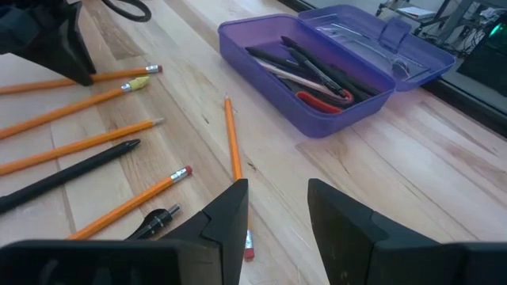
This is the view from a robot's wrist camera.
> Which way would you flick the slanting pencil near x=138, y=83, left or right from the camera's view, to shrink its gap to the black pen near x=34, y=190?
left
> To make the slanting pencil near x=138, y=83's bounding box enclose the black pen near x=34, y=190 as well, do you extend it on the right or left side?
left
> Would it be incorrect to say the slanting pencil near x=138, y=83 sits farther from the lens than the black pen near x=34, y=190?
no
